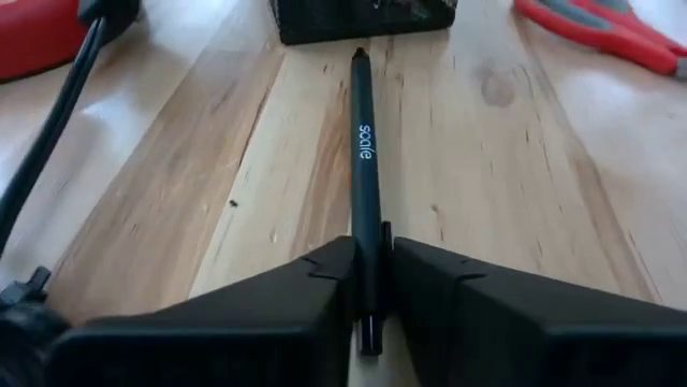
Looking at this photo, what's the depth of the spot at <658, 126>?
16.1cm
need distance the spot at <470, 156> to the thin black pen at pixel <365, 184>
5.3cm
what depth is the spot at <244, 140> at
14.3cm
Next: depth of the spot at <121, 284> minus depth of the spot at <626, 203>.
-2.8cm
